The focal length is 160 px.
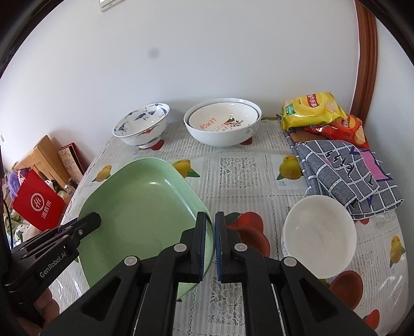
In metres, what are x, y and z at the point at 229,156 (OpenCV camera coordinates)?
(0.043, -0.044, 0.355)

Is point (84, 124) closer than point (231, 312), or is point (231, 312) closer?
point (231, 312)

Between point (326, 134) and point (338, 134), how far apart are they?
0.121ft

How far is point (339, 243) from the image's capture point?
7.39 inches

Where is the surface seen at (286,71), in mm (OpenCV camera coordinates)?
(233, -323, 370)

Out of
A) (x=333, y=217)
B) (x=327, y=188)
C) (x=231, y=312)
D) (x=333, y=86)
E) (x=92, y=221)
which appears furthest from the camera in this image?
(x=333, y=86)

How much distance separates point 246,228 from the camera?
8.66 inches

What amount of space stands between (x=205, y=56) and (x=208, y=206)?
41.0 cm

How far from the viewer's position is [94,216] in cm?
14.1

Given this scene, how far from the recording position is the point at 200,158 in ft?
1.201

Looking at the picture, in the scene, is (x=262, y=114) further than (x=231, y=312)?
Yes

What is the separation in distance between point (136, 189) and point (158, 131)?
266 mm

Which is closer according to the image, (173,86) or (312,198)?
(312,198)

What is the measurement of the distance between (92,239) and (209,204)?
0.666ft

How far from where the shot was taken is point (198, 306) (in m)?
0.173

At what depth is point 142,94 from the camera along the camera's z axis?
45.3 centimetres

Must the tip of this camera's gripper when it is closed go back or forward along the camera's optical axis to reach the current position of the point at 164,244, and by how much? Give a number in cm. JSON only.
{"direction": "forward", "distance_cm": 2.2}

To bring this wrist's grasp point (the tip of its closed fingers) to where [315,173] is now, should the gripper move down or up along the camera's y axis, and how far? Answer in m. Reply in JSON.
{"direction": "up", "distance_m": 0.042}

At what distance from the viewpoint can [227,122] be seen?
443 millimetres

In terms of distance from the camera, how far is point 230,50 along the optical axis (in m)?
0.349

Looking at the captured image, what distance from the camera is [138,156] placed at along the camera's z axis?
0.420 metres

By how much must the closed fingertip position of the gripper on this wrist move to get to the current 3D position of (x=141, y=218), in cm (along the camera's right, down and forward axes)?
(-7.7, 0.9, 3.1)

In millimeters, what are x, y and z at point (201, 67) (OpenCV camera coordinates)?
(-28, -323, 393)

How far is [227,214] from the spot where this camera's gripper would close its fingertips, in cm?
14.8

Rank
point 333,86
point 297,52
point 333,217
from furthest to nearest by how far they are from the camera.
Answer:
point 333,86 → point 297,52 → point 333,217

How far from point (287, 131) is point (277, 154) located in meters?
0.099

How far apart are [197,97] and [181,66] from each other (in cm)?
11.9
